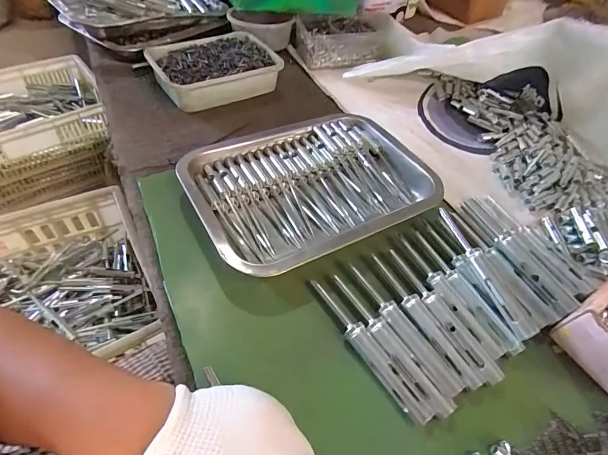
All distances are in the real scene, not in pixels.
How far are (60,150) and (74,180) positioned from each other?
106 millimetres

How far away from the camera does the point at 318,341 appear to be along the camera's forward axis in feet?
1.07

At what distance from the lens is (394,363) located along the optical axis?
0.30m

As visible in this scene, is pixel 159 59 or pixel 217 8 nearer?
pixel 159 59

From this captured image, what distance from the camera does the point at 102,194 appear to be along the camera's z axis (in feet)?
2.49

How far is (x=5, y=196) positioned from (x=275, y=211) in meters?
0.94

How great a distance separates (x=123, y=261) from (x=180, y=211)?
1.506ft

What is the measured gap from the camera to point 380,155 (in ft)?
1.54

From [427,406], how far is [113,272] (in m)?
0.66

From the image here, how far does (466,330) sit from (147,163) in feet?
1.28

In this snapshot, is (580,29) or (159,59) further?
(159,59)

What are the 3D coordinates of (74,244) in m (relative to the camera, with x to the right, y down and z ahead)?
(-0.490, 0.036, 0.797)

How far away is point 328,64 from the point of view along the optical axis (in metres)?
0.63

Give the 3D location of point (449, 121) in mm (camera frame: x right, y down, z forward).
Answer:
(219, -161, 564)

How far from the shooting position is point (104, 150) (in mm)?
1070

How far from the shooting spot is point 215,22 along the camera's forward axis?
0.64 metres

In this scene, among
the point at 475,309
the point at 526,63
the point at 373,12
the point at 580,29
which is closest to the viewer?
the point at 475,309

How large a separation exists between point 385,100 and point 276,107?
0.17 meters

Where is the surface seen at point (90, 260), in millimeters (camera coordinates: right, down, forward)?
(-439, 68, 768)

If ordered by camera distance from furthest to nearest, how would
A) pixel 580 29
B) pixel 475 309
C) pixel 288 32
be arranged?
pixel 288 32 > pixel 580 29 > pixel 475 309

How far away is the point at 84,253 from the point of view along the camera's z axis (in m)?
0.78

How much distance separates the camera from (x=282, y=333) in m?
0.33

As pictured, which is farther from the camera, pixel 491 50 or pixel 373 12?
pixel 373 12
